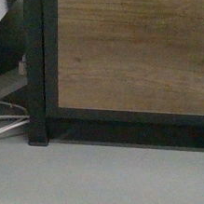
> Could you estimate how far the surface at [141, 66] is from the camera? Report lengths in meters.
Approximately 0.82 m.
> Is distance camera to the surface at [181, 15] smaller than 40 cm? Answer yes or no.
No.
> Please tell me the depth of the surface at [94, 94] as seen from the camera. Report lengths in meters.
Approximately 0.86 m.
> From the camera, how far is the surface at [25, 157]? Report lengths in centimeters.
Approximately 91 cm.
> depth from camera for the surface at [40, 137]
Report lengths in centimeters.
Approximately 93 cm.
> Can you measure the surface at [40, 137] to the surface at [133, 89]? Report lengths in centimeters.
Approximately 27 cm.
